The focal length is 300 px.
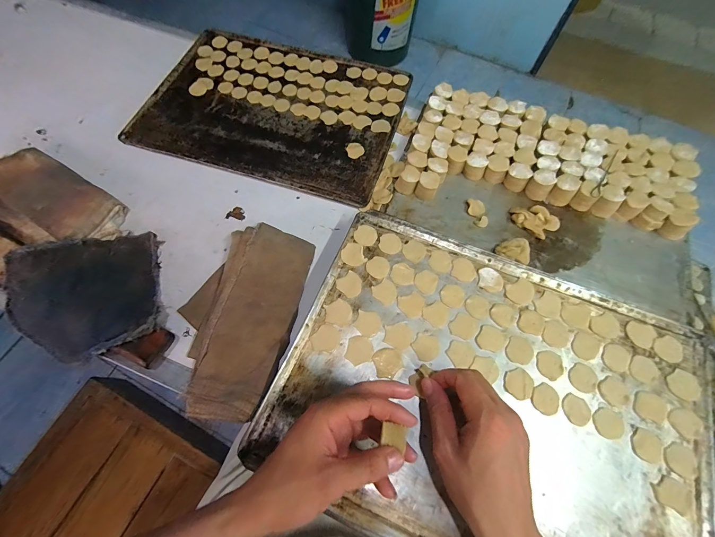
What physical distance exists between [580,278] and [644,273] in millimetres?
91

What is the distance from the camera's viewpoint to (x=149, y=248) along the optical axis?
1.456 feet

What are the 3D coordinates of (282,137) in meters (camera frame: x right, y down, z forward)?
(-0.134, -0.236, 0.546)

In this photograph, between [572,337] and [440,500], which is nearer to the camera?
[440,500]

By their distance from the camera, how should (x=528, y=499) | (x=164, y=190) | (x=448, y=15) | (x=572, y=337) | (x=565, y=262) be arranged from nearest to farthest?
(x=528, y=499), (x=572, y=337), (x=565, y=262), (x=164, y=190), (x=448, y=15)

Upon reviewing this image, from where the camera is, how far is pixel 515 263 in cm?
41.0

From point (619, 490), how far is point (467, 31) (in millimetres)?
2271

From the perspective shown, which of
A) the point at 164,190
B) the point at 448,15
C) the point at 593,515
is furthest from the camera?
the point at 448,15

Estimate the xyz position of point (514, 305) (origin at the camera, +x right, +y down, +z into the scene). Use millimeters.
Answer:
(199, 47, 384)

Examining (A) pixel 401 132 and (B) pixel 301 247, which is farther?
(A) pixel 401 132

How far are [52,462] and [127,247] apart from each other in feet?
2.83

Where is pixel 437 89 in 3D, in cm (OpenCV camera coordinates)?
(14.4, -32.0, 54.4)

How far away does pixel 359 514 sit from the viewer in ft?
0.95

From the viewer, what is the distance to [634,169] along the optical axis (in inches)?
18.82

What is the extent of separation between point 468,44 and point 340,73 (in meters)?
1.75

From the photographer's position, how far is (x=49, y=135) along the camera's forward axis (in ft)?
1.75

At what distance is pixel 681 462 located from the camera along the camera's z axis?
0.32 metres

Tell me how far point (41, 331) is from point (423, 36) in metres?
2.28

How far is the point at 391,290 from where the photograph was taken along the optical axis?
0.39 m

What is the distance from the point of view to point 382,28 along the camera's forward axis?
5.429ft

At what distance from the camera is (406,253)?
0.41 m

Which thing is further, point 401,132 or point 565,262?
point 401,132

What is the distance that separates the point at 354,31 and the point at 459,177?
71.47 inches
